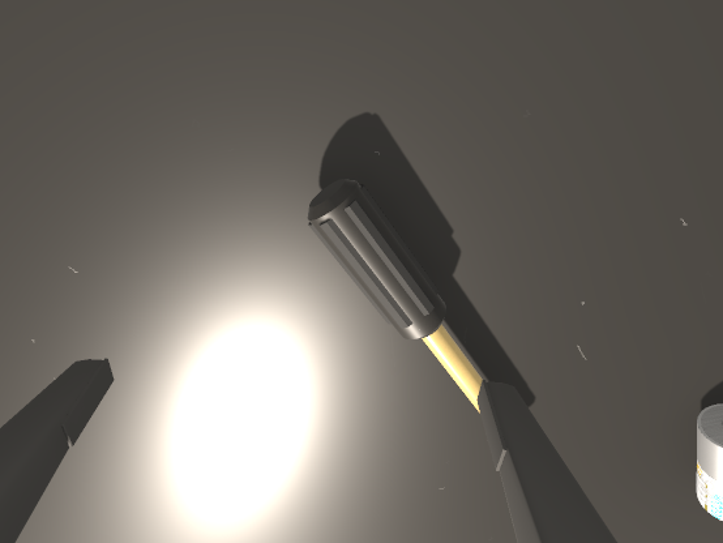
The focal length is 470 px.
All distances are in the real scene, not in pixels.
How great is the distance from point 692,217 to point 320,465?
190 mm

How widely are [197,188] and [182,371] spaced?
86 mm

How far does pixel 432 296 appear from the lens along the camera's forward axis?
16.7 cm

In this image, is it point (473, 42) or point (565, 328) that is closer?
point (473, 42)

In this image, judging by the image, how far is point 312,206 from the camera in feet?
0.491

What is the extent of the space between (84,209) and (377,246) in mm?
107

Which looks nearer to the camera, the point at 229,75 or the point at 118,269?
the point at 229,75

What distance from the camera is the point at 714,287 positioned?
0.184 m

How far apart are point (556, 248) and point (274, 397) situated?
13.3 cm

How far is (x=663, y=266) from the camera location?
179 mm

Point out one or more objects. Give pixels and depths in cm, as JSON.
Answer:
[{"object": "screwdriver", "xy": [388, 273], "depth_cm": 15.6}]

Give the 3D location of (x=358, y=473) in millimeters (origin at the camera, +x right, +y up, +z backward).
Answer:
(-2, -101, -235)

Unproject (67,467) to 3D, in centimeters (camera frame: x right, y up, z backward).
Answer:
(-15.0, -10.0, -23.3)

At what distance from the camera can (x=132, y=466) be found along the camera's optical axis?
232 millimetres

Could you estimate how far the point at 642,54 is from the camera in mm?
144

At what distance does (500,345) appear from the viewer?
196 millimetres

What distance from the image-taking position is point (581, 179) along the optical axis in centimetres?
16.2
